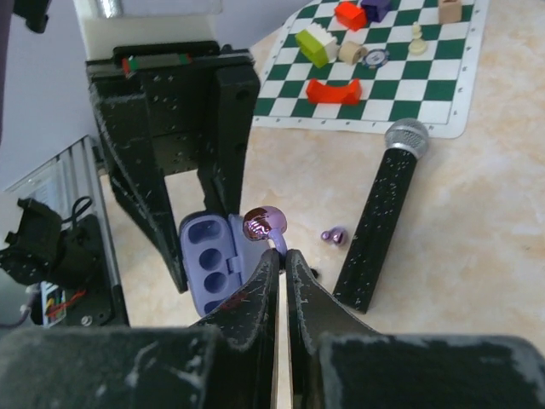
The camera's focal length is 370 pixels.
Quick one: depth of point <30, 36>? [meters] 0.597
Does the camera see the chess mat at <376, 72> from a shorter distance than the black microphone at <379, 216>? No
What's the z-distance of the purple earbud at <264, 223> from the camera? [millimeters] 149
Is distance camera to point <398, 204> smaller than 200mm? No
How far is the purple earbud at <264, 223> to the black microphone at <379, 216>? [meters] 0.261
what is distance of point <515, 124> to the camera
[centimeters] 41.0
